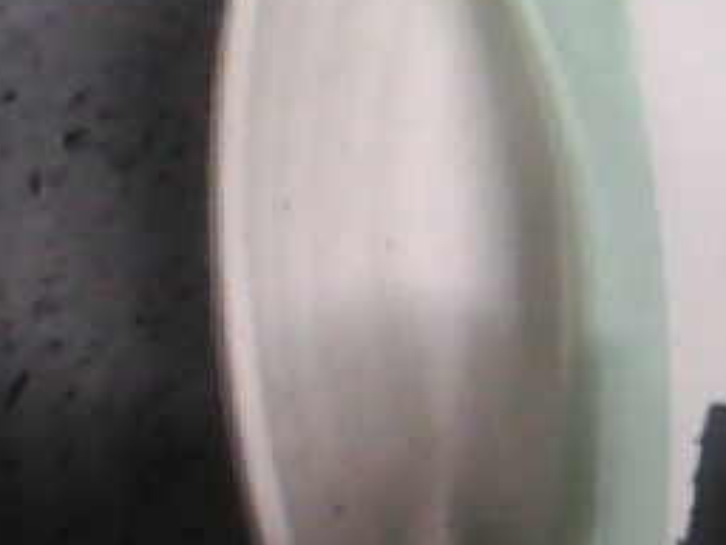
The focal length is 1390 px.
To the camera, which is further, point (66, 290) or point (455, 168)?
point (455, 168)

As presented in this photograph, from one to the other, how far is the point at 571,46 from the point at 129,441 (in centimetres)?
6.8

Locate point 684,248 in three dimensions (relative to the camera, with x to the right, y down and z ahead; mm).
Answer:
(42, -3, 187)

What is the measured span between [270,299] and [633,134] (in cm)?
5.0

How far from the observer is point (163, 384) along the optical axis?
151 mm

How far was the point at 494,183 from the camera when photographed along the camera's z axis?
17.2cm

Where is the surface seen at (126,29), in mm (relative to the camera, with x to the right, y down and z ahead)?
(-27, -27, 153)

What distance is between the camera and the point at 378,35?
162mm

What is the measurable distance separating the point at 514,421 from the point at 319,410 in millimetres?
27

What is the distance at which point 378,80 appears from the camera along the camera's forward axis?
6.37 inches

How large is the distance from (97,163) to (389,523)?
5.3 centimetres

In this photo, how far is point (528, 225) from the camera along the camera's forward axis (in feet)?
0.562

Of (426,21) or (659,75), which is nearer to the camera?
(426,21)

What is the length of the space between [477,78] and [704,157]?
0.039 m

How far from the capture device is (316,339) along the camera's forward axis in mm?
154

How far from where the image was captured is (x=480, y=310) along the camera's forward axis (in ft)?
0.558

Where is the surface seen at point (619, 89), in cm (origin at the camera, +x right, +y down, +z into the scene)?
(3.1, -2.2, 16.8)

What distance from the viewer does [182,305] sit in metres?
0.153

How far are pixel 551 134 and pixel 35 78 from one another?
0.194ft

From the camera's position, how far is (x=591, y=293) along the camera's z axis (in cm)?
15.8
